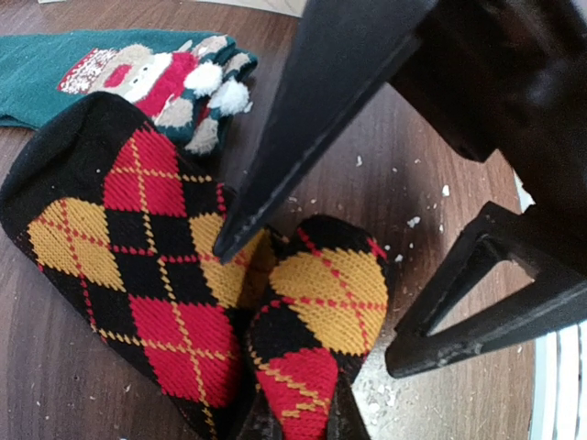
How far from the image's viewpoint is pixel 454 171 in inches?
6.58

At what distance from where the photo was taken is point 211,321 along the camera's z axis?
94mm

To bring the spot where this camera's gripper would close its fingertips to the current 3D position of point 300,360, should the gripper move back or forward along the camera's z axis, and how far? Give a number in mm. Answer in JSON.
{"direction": "back", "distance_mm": 18}

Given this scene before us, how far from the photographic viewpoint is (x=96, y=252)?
0.317ft

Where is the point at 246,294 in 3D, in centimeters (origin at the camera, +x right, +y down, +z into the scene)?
(-1.8, 2.2, 10.0)

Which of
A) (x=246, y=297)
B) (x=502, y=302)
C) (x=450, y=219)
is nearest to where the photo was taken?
(x=502, y=302)

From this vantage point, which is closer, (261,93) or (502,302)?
(502,302)

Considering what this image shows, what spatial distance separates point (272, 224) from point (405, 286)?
6.6 cm

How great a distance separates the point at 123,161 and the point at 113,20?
6.14 inches

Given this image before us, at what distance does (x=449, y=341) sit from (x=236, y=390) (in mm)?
70

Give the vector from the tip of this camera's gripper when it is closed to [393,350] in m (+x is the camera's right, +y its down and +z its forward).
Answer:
(0.032, -0.008, 0.010)

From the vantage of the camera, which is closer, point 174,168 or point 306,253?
point 306,253

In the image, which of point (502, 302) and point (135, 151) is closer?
point (502, 302)

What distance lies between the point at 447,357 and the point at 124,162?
0.448ft

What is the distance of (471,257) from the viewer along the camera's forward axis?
0.350 ft

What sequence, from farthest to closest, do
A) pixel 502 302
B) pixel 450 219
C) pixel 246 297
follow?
pixel 450 219 → pixel 246 297 → pixel 502 302

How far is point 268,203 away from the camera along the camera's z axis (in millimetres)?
67

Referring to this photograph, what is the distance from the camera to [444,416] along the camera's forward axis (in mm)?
112

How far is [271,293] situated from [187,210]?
46 mm

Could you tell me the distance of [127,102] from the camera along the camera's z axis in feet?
0.349

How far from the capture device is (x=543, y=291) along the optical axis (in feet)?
0.221

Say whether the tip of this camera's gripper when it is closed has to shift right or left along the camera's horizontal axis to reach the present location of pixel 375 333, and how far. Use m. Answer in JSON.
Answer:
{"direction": "right", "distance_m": 0.022}

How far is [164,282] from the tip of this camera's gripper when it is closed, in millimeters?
59

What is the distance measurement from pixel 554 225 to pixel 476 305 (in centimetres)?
7.2

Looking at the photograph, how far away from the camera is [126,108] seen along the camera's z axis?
4.19 inches

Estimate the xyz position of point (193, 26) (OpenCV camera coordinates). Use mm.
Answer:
(-74, -139, 172)

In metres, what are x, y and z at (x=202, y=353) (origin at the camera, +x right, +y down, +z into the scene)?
(-0.032, 0.040, 0.090)
